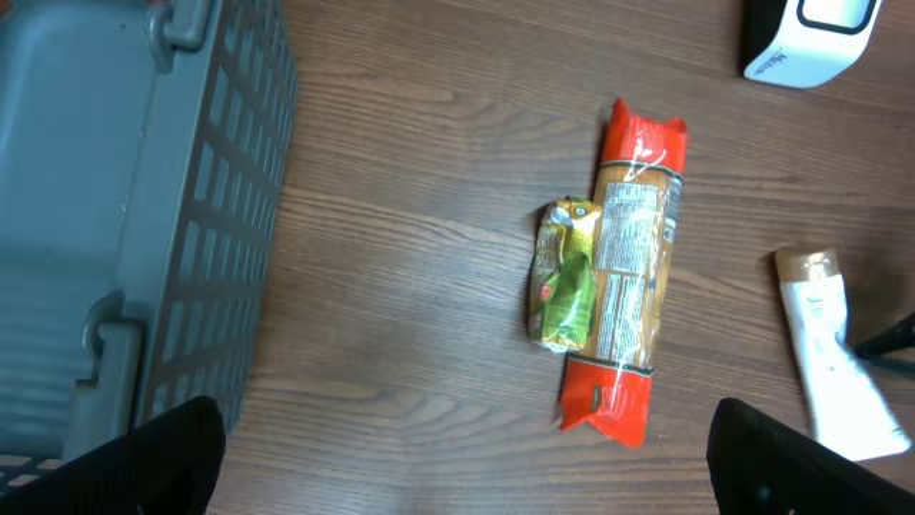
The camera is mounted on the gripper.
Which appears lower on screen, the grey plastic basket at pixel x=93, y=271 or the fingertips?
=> The fingertips
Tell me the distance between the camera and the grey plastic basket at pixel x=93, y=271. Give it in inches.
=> Roughly 15.5 inches
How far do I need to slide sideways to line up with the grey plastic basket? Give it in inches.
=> 12.4 inches to the left
